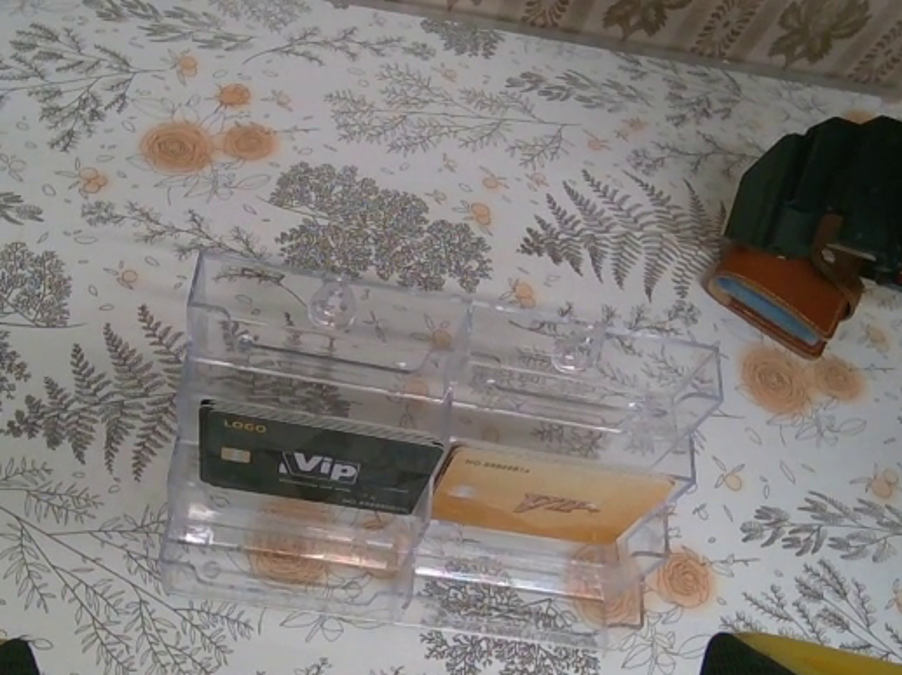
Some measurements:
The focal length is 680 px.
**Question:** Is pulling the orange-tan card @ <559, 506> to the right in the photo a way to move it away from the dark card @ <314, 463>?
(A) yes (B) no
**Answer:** A

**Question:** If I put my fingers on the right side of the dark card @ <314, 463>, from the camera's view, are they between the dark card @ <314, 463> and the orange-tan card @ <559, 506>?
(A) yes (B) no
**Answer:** A

